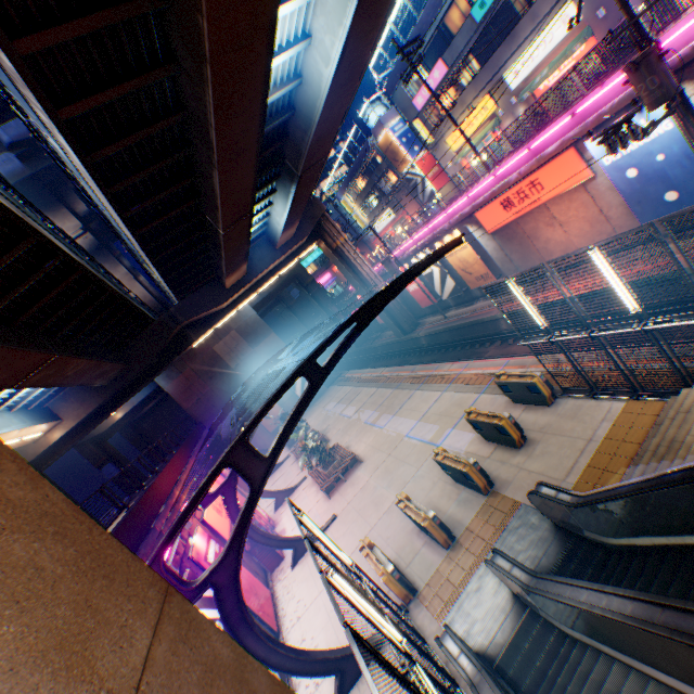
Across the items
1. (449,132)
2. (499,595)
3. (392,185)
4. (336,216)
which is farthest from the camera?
(336,216)

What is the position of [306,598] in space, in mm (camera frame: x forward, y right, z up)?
(13422, -1573, -9710)

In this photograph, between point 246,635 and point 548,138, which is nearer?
point 246,635

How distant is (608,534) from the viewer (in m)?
7.05

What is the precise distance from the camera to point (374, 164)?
150 ft

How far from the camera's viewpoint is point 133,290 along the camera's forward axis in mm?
39500

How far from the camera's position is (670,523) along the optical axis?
17.5 feet

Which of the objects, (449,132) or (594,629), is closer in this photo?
(594,629)

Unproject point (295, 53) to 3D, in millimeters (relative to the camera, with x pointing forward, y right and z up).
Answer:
(12281, -1823, 10381)

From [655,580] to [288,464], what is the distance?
83.0 ft

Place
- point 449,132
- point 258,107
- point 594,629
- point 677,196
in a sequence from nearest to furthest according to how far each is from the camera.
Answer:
1. point 594,629
2. point 258,107
3. point 677,196
4. point 449,132

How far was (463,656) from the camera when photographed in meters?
6.77

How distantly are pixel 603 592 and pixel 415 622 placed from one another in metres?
6.50

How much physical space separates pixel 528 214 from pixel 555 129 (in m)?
4.35

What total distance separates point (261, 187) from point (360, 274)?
1429cm

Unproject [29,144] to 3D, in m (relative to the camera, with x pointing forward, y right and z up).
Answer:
(25.25, -23.08, 14.72)

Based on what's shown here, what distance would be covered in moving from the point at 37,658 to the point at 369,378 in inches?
1206

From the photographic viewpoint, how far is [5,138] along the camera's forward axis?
24.4 m

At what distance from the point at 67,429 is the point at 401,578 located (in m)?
25.3

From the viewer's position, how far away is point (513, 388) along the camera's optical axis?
13.1 metres

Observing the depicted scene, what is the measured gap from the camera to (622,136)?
9930mm

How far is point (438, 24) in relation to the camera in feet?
84.6

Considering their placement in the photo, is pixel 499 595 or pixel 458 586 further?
pixel 458 586
